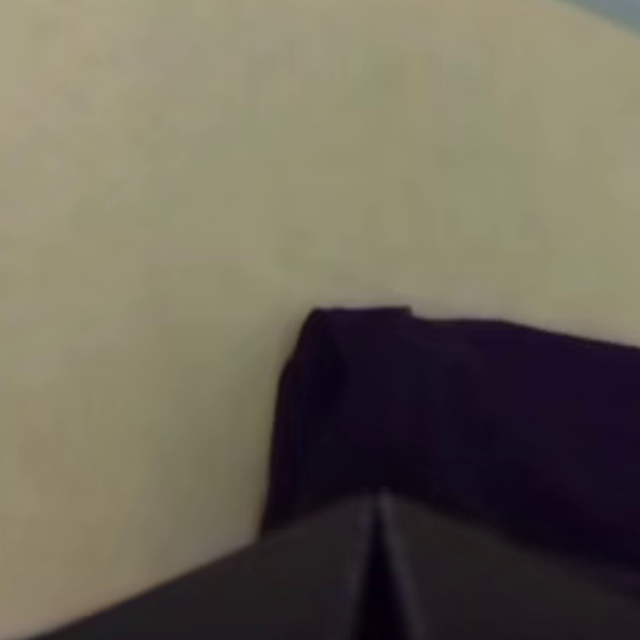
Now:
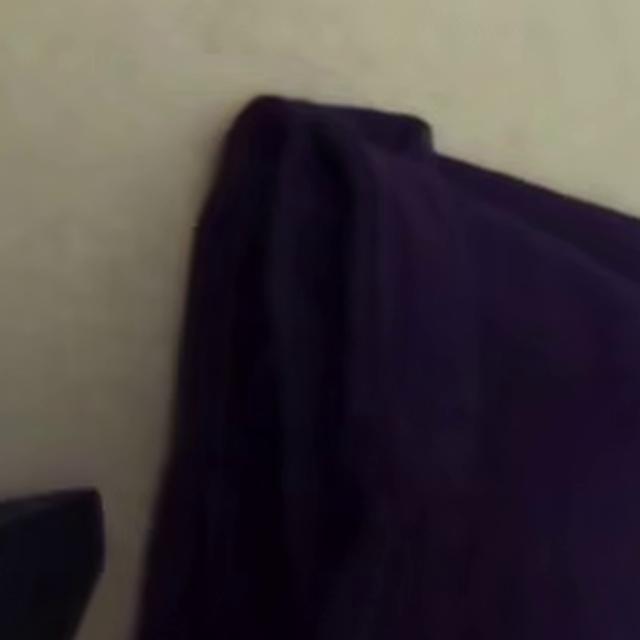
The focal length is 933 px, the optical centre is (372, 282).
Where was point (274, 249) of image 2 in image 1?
[328, 381]
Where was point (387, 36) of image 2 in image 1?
[411, 244]
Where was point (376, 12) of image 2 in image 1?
[403, 229]
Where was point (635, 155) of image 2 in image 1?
[627, 298]
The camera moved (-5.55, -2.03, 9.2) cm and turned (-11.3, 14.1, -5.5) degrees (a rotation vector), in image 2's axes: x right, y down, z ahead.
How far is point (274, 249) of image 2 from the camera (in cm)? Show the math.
Match in image 1: (328, 381)
Lens distortion: small
With the camera's turn undone = (328, 381) rotated by (11.3, -14.1, 5.5) degrees = (89, 180)
Parallax in x = 89 - 274 = -185 px
Pixels from centre = 89 - 372 = -283 px
Depth = (focal length * move right - pixels from centre * move ahead) / parallax = (933 * (-5.55) - (-283) * 9.2) / (-185) = (-5178.15 - (-2603.6)) / (-185) = -2574.55 / (-185) = 13.9 cm
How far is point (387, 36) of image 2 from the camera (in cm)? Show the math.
Match in image 1: (411, 244)
Lens distortion: too large to triangulate
Estimated depth: about 17.6 cm
